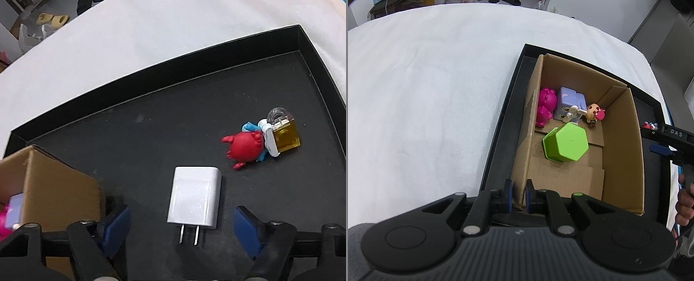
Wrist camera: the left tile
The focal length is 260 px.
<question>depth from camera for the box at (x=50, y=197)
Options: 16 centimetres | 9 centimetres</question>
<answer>16 centimetres</answer>
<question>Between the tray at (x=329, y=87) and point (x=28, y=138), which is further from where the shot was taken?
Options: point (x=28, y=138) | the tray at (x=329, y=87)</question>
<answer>point (x=28, y=138)</answer>
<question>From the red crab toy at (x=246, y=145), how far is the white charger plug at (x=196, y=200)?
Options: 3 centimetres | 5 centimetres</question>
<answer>5 centimetres</answer>
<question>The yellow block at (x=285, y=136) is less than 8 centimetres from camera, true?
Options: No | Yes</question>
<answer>No</answer>
